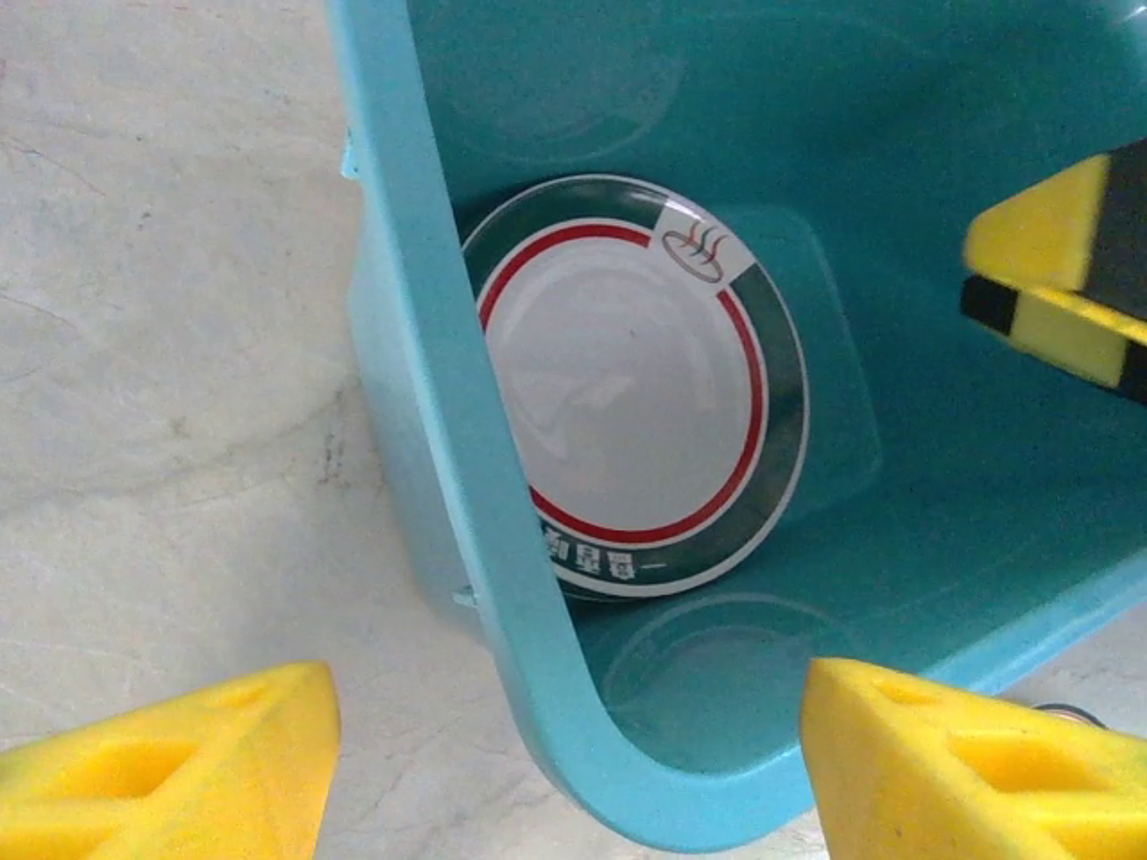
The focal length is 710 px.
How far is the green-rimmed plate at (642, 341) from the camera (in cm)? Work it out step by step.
Actual size: about 18.2 cm
Opposite edges: (592, 176), (713, 578)
Size in pixels = sqrt((713 - 592)^2 + (578 - 176)^2) = 420 px
Depth = focal length * actual size / size in pixels = 710 * 18.2 / 420 = 30.8 cm
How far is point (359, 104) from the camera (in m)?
0.136
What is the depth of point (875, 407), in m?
0.419
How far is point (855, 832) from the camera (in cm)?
7.9
